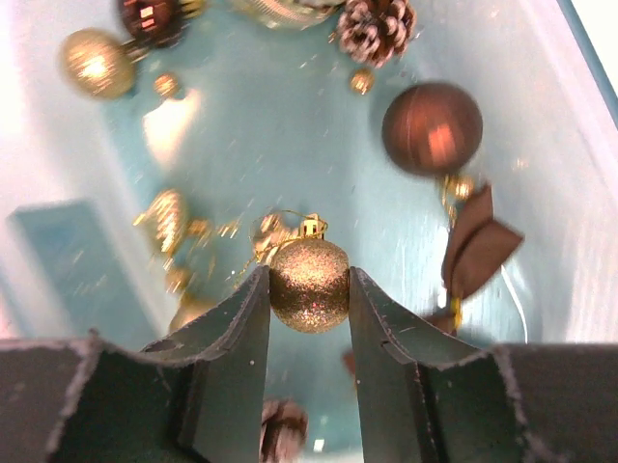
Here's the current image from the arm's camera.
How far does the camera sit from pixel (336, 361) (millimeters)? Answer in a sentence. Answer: The z-distance from the camera to pixel (336, 361) is 232 millimeters.
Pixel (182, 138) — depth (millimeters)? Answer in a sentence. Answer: From the viewpoint of this photo, pixel (182, 138) is 236 millimeters away.
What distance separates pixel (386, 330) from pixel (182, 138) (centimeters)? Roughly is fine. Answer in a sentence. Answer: In the real scene, pixel (386, 330) and pixel (182, 138) are separated by 20 centimeters, point to point.
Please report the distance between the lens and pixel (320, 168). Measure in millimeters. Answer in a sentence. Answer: The distance from the camera to pixel (320, 168) is 225 millimeters.
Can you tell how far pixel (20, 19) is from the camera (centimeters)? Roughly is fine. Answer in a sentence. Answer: Measured from the camera, pixel (20, 19) is 25 centimeters away.
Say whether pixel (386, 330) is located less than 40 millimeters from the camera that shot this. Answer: no
